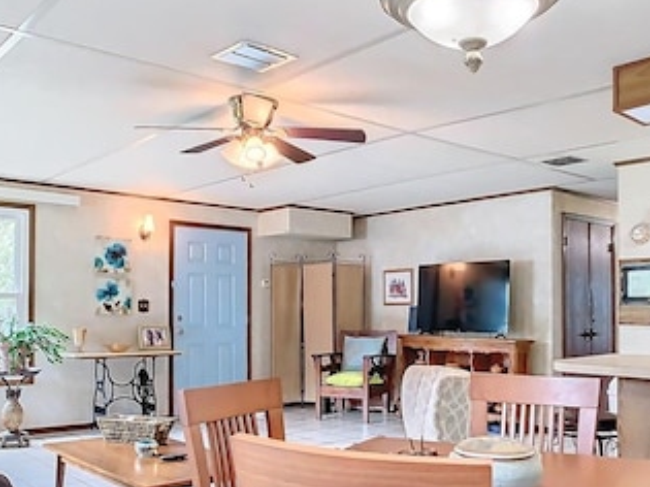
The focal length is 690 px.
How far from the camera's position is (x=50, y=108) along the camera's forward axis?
429cm

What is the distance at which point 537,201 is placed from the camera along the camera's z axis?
271 inches

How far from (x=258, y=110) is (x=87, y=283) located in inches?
147

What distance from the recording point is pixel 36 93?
13.2ft

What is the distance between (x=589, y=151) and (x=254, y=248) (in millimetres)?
4237

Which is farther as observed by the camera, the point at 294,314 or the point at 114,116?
the point at 294,314

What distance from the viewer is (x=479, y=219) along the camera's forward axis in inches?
292

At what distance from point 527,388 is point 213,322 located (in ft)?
19.1

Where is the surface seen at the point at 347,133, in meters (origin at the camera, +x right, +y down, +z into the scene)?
(0.13, -0.58, 3.77)

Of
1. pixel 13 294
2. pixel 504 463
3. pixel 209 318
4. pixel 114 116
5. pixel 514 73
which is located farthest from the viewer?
pixel 209 318

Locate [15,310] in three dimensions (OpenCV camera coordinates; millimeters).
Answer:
(-2879, 647, 6600)

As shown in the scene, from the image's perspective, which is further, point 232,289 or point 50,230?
point 232,289

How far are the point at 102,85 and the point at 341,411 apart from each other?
4868 millimetres

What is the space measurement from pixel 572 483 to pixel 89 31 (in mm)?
2669

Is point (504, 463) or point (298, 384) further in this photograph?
point (298, 384)

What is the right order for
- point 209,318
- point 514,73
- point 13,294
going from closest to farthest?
1. point 514,73
2. point 13,294
3. point 209,318

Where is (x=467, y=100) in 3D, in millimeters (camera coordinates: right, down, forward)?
(824, -812, 3993)

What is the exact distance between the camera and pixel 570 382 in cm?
223

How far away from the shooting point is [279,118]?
14.4 feet

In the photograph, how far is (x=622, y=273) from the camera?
5.52 metres

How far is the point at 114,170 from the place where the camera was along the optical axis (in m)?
6.10

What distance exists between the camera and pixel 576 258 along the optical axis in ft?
23.2

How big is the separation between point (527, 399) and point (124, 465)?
1.92m
